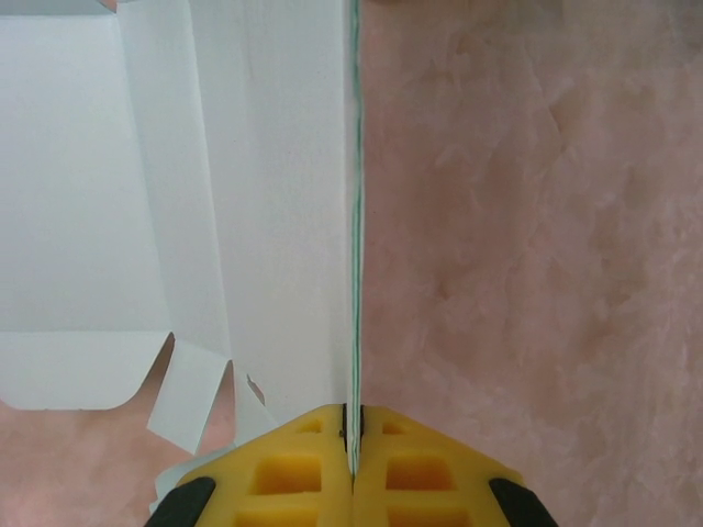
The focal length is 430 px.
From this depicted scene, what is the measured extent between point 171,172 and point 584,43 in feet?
0.906

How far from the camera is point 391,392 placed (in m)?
0.281

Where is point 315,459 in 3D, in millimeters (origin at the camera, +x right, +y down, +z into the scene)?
(-6, 31, 70)

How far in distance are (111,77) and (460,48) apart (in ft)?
0.645

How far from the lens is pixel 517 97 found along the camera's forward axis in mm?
279

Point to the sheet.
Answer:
(275, 165)

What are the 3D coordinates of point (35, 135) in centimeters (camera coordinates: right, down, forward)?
(-14.0, -5.9, 18.9)

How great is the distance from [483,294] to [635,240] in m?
0.129

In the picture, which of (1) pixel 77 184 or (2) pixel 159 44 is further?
(1) pixel 77 184

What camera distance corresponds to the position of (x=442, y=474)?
6.9cm

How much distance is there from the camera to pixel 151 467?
0.247 metres

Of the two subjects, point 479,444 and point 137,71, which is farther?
point 479,444

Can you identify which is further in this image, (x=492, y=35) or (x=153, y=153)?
(x=492, y=35)

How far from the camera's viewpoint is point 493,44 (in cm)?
27.0

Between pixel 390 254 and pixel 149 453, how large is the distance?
0.601 feet

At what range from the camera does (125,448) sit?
0.796ft

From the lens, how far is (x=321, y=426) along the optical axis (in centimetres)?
8.2

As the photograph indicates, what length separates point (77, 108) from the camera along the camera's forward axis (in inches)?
7.41
